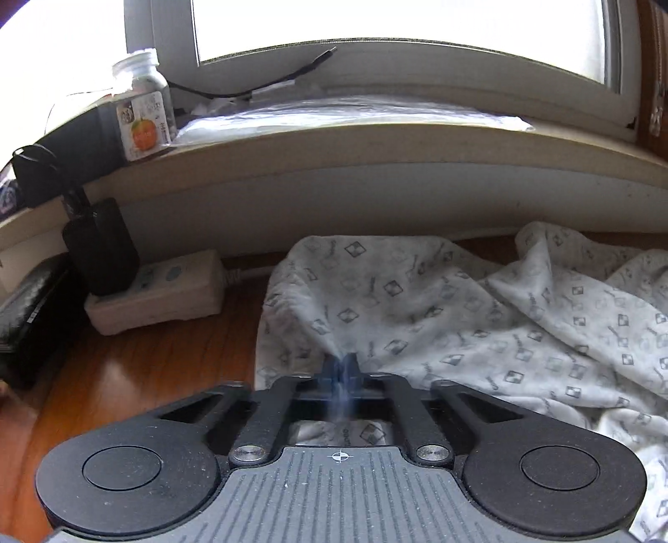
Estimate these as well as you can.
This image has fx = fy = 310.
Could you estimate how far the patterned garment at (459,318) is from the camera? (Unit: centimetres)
About 18.1 centimetres
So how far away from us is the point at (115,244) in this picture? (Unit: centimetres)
About 18.8 centimetres
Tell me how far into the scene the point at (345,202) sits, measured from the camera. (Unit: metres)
About 0.229 metres
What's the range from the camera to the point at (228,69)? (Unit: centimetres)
About 23.4 centimetres
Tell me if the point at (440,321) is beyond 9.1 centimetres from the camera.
Yes
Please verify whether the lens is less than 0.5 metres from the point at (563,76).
Yes
